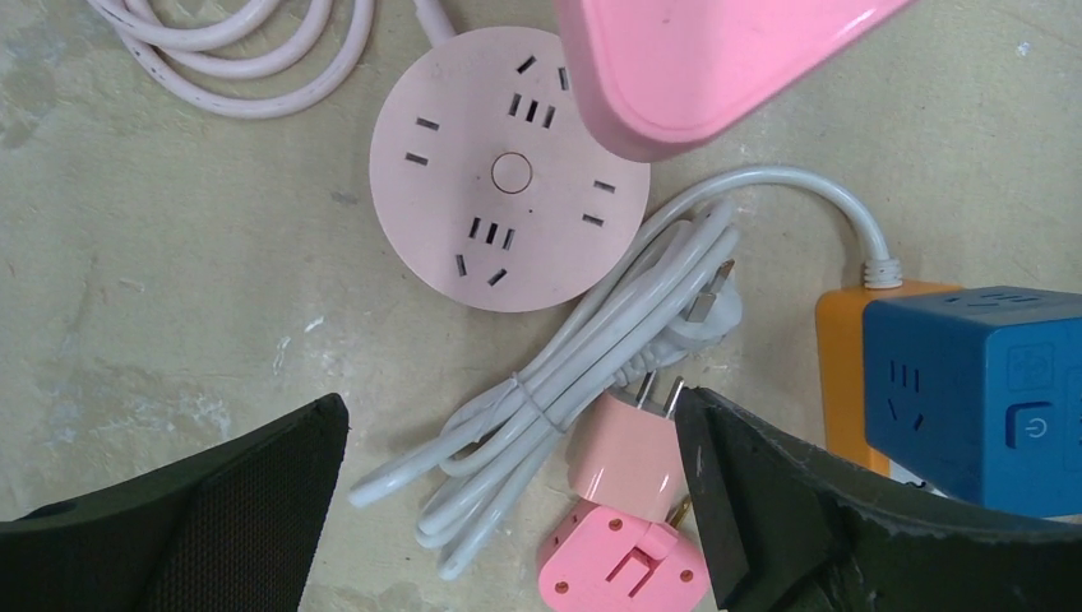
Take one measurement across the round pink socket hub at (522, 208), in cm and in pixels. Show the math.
Actual size: about 9.9 cm
Opposite edges: (417, 61), (582, 292)
Apparent size = sqrt((582 - 417)^2 + (292 - 61)^2) = 284 px
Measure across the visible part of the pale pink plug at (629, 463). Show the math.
Actual size: about 4.1 cm
Opposite edges: (614, 508), (648, 410)
Apparent size = sqrt((648 - 614)^2 + (508 - 410)^2) = 104 px
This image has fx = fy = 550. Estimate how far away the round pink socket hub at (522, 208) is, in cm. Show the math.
Distance from the camera = focal length * actual size / apparent size = 550 * 9.9 / 284 = 19.2 cm
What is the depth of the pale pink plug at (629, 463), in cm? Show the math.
Distance from the camera = focal length * actual size / apparent size = 550 * 4.1 / 104 = 21.7 cm
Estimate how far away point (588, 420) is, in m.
0.221
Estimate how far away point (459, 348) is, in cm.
23.2
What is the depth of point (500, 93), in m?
0.191
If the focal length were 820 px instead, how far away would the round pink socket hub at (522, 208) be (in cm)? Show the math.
Distance from the camera = focal length * actual size / apparent size = 820 * 9.9 / 284 = 28.6 cm
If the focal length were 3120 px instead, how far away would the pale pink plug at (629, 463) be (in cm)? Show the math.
Distance from the camera = focal length * actual size / apparent size = 3120 * 4.1 / 104 = 123.0 cm
